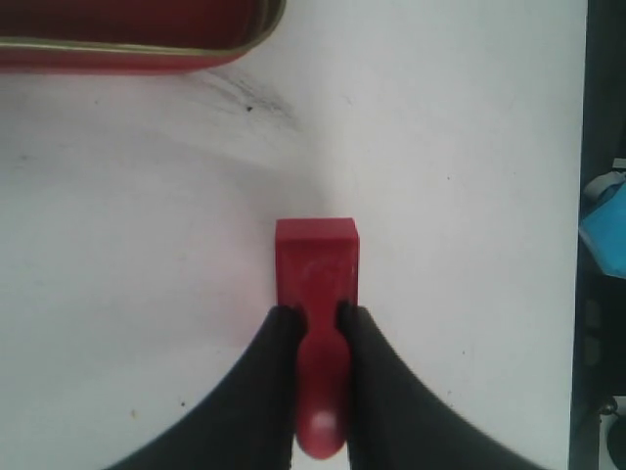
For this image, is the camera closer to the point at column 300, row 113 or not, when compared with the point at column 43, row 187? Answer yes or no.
no

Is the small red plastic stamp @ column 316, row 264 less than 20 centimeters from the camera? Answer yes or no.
yes

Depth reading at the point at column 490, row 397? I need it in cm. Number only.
21.8

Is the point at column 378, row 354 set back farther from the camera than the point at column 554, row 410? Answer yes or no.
no

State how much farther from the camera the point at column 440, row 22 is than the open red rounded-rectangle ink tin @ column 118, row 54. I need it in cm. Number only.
11.1

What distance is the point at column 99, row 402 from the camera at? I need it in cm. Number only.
11.4

